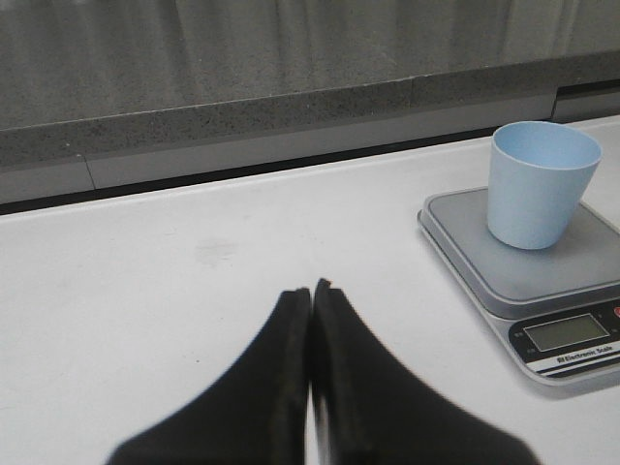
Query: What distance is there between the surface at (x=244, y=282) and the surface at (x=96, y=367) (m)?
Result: It comes to 0.131 m.
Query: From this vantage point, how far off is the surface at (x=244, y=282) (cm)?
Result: The surface at (x=244, y=282) sits about 42.1 cm away.
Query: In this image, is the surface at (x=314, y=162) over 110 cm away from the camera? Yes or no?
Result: No
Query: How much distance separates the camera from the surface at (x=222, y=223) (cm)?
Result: Around 49.6 cm.
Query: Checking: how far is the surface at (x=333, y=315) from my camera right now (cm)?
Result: About 10.4 cm from the camera.
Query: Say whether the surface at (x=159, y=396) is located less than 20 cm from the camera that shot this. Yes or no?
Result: No
